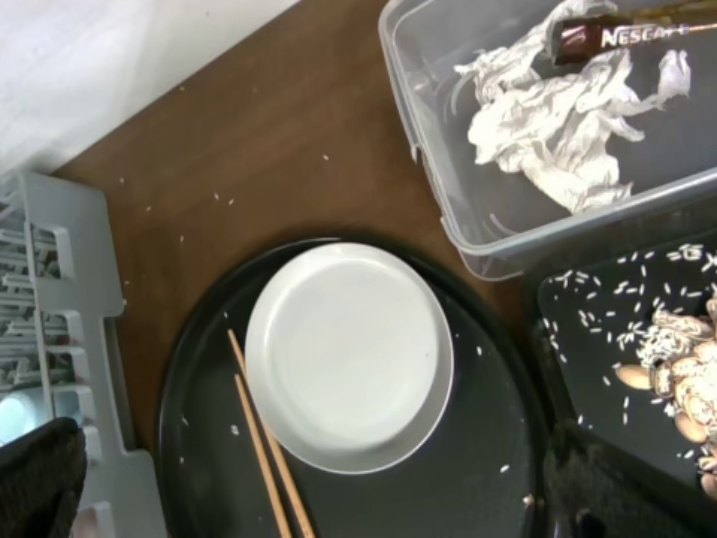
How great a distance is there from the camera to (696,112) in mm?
338

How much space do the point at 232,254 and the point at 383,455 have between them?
237 mm

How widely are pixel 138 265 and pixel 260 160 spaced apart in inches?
7.54

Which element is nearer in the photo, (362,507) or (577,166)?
(577,166)

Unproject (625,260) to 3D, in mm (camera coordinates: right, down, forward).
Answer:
(180, -6, 346)

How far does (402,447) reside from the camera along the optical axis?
388mm

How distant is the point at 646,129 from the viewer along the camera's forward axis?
1.135 ft

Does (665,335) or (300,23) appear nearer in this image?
(665,335)

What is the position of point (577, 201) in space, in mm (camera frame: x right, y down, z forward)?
(149, -47, 347)

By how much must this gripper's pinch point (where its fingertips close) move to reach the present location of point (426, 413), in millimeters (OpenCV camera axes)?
(61, 78, 290)

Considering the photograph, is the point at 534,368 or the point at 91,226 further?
the point at 91,226

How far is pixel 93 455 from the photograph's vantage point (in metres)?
0.441

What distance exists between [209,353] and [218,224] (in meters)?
0.132

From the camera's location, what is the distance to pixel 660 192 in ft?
0.843

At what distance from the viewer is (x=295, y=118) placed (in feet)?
1.549

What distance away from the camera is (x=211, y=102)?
0.518 meters

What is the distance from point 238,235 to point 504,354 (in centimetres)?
27.3

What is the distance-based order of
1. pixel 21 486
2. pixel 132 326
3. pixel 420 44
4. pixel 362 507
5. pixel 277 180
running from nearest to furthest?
1. pixel 21 486
2. pixel 420 44
3. pixel 362 507
4. pixel 277 180
5. pixel 132 326

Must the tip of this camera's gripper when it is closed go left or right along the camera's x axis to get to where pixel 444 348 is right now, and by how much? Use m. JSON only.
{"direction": "right", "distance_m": 0.075}

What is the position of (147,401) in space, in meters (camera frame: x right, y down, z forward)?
(-0.227, 0.142, 0.501)

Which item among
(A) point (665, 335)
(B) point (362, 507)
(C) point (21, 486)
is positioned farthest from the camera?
(B) point (362, 507)

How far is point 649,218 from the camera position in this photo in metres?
0.337

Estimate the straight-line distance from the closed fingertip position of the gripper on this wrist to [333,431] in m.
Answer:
0.335

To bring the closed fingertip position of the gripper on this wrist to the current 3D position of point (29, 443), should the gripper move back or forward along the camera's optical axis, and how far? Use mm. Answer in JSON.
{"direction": "back", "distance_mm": 20}

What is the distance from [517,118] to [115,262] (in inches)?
17.74

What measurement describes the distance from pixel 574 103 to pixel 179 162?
0.390 meters

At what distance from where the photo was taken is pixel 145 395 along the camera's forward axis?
1.651 ft
